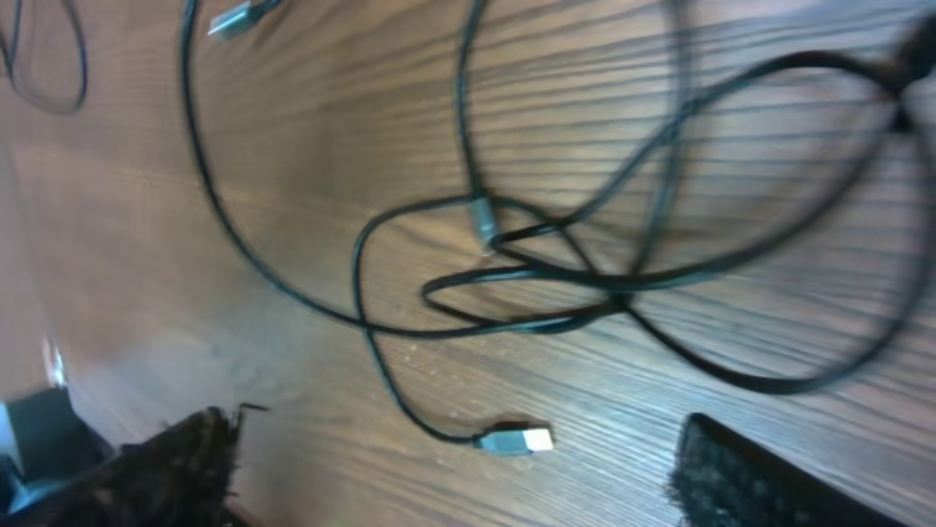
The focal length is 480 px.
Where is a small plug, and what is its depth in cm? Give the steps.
Location: (515, 438)
Opposite edges: (477, 439), (552, 439)
Size in pixels = 552 - 477 = 75 px
Real size ~ 4.5 cm
Distance = focal length * real size / size in pixels = 480 * 4.5 / 75 = 28.8 cm
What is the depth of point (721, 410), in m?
0.21
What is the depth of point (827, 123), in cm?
16.6
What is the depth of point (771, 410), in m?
0.20
